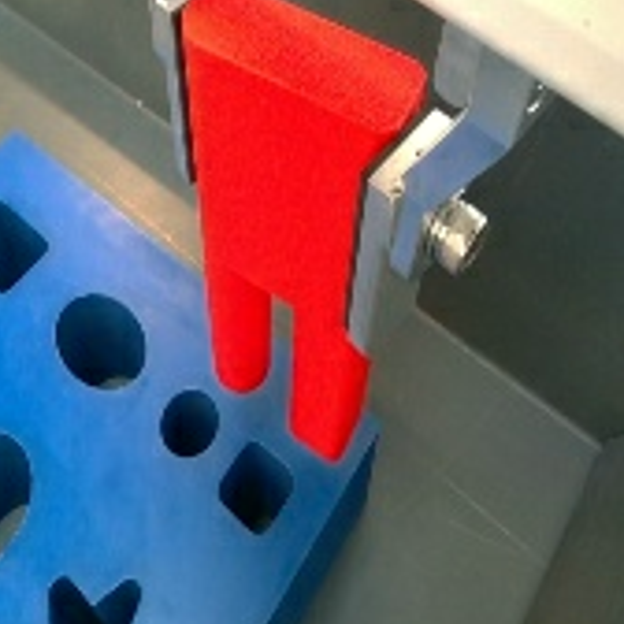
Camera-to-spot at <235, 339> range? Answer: About 178 millimeters
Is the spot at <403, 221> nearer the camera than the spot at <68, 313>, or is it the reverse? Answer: The spot at <403, 221>
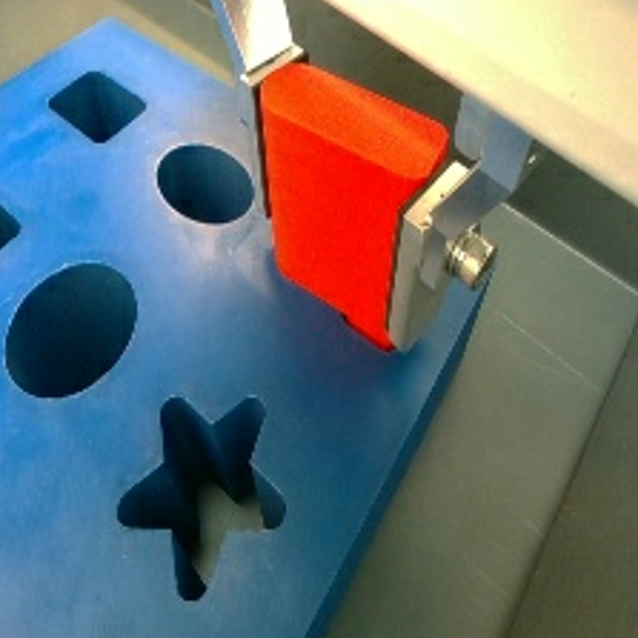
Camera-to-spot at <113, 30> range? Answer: About 255 millimeters
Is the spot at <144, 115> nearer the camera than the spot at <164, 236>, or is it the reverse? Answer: The spot at <164, 236>
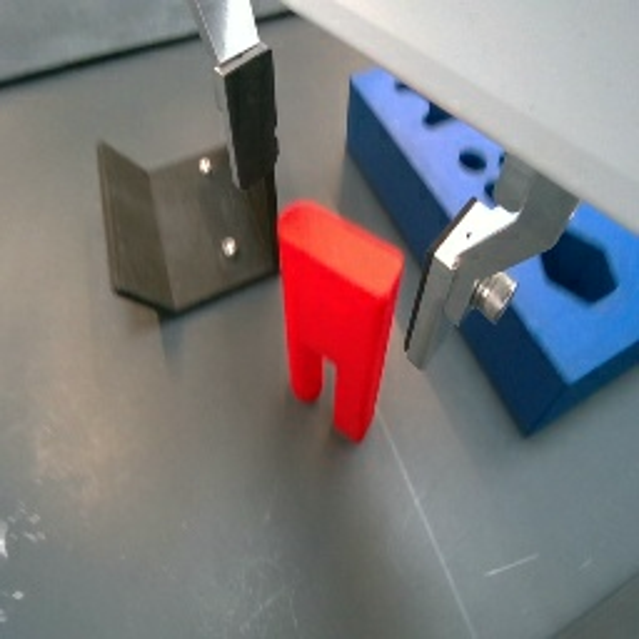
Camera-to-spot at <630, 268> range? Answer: About 214 millimeters
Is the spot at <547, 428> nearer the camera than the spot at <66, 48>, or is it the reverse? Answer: The spot at <547, 428>
